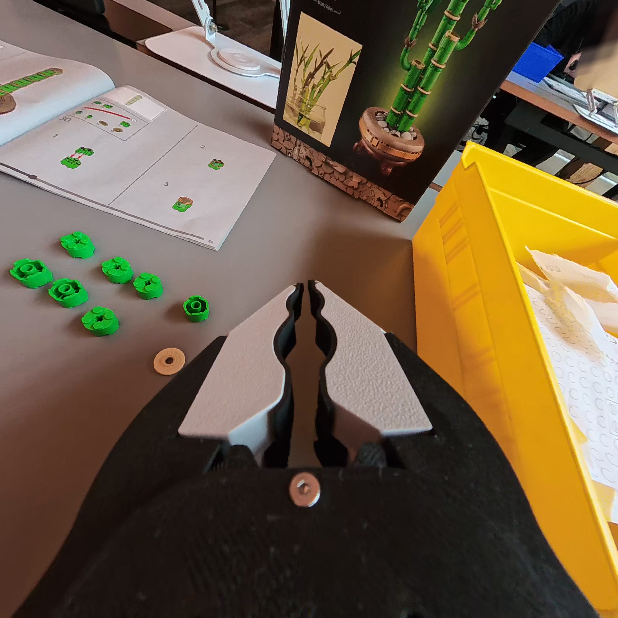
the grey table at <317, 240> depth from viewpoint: 26 centimetres
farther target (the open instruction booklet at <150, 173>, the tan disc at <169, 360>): The open instruction booklet
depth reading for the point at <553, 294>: 20 centimetres
